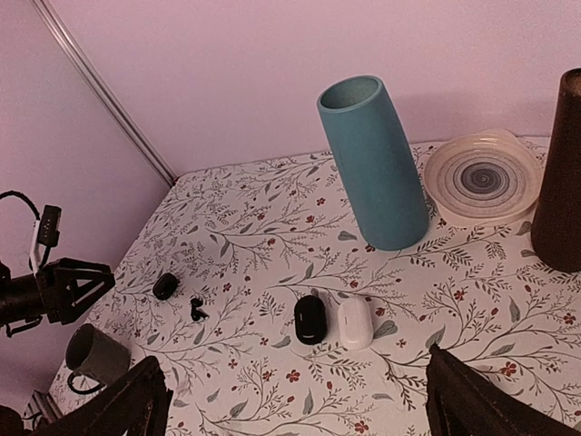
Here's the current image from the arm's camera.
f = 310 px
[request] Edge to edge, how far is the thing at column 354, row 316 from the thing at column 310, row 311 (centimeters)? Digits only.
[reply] 1.7
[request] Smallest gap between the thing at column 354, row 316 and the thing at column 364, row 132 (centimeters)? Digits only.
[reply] 7.4
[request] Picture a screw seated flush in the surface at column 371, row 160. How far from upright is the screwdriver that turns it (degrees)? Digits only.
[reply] 87
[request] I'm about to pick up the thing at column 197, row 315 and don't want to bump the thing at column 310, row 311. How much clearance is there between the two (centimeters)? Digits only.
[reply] 16.6
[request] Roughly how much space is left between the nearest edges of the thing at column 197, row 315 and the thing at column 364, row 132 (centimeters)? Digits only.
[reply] 26.7
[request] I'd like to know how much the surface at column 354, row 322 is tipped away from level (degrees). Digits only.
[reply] 5
